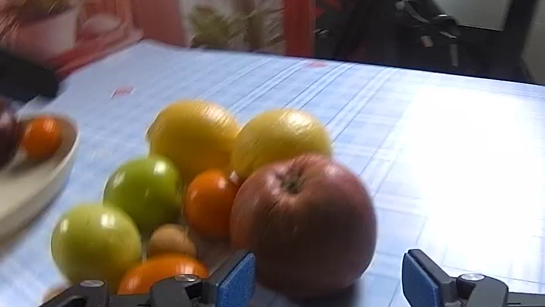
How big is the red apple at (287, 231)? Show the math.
Physical size ≈ 6.2 cm
Opposite edges: (235, 246), (373, 209)
Size in pixels = √((373 - 235)² + (246 - 209)²) = 143 px
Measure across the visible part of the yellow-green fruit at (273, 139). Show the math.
Physical size ≈ 5.3 cm
Opposite edges: (233, 150), (324, 127)
Size in pixels = √((324 - 233)² + (150 - 127)²) = 94 px
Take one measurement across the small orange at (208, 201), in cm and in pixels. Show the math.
Physical size ≈ 3.7 cm
Opposite edges: (202, 235), (215, 169)
Size in pixels = √((215 - 202)² + (235 - 169)²) = 67 px
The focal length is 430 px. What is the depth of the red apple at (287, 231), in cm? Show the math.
Depth = focal length · physical size / size in pixels = 430 · 6.2 / 143 = 18.6 cm
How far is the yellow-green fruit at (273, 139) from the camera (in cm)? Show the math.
Depth = focal length · physical size / size in pixels = 430 · 5.3 / 94 = 24.2 cm
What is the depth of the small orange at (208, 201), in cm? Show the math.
Depth = focal length · physical size / size in pixels = 430 · 3.7 / 67 = 23.7 cm
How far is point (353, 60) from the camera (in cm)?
132.1
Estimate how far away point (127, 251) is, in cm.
19.0
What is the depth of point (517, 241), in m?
0.214
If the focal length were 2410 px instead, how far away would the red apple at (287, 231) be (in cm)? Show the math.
Depth = focal length · physical size / size in pixels = 2410 · 6.2 / 143 = 104.5 cm
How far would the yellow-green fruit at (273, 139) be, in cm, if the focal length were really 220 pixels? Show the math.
Depth = focal length · physical size / size in pixels = 220 · 5.3 / 94 = 12.4 cm
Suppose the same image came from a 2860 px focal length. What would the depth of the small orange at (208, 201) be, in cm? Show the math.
Depth = focal length · physical size / size in pixels = 2860 · 3.7 / 67 = 157.9 cm
